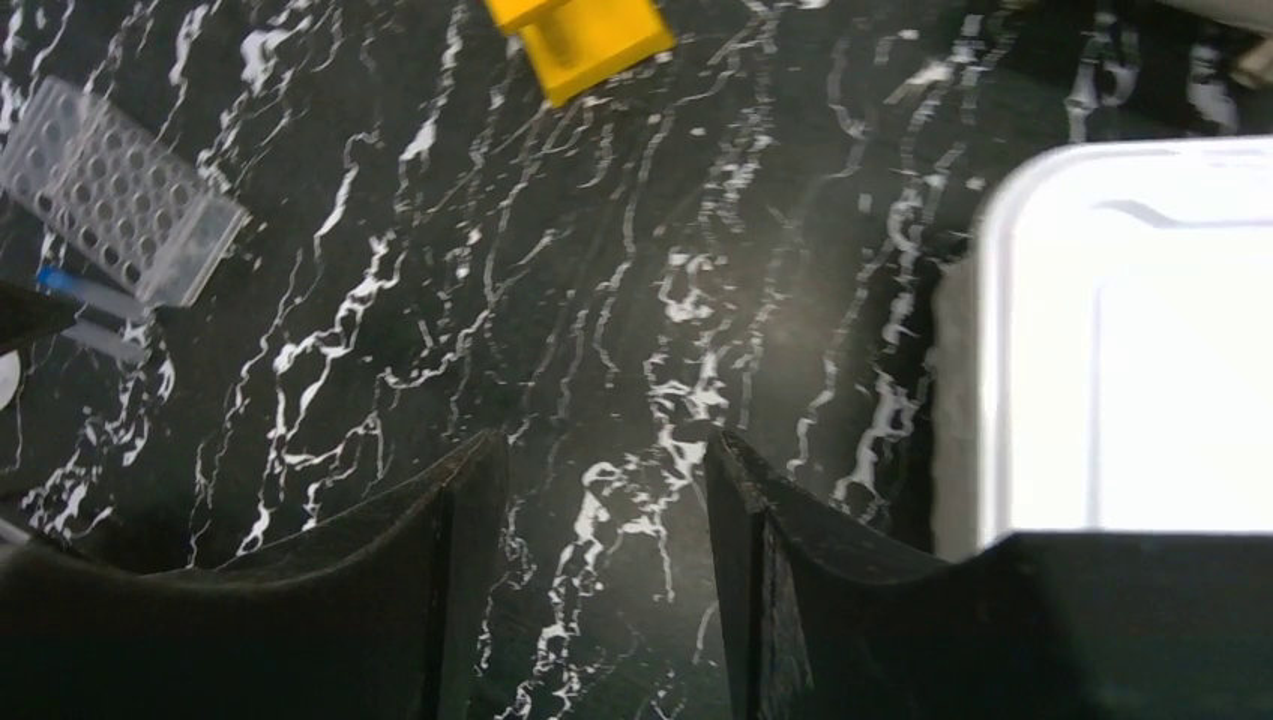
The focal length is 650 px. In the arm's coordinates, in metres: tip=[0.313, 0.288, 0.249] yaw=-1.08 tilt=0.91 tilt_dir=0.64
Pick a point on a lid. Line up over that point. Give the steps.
Lid: at (1125, 269)
Spot straight below the gripper: (690, 404)
Gap right in the image ~ 0.155 m
Gap up in the image ~ 0.050 m
Image right, in the arm's axes = (cos(yaw), sin(yaw)) = (cos(-1.08), sin(-1.08)) = (0.471, -0.882)
Image up, in the arm's axes = (-sin(yaw), cos(yaw)) = (0.882, 0.471)
Move = gap right * image right + gap up * image up = 0.155 * (0.471, -0.882) + 0.050 * (0.882, 0.471) = (0.117, -0.113) m
Target = tip + move = (0.313, 0.288) + (0.117, -0.113) = (0.430, 0.175) m
Distance to move = sqrt(0.117**2 + (-0.113)**2) = 0.163 m
Already lined up (within 0.02 m)? 0.163 >= 0.02, so no
